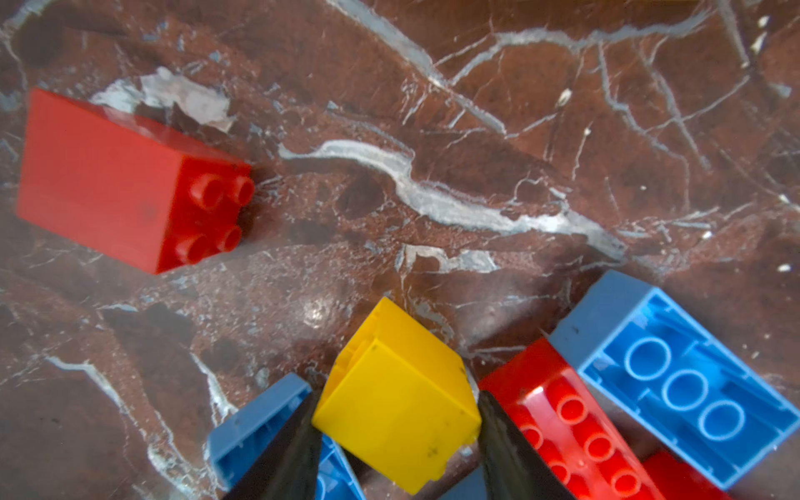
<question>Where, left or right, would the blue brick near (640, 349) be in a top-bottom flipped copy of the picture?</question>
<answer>right</answer>
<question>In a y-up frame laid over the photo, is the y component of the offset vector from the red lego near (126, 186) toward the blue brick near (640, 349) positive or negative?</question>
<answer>negative</answer>
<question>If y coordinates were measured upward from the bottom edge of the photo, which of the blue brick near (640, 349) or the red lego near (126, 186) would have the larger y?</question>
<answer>the red lego</answer>
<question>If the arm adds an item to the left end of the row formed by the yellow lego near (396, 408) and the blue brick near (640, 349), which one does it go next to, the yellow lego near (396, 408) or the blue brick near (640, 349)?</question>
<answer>the yellow lego</answer>
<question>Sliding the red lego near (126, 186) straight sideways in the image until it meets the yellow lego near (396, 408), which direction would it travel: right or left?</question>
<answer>right</answer>
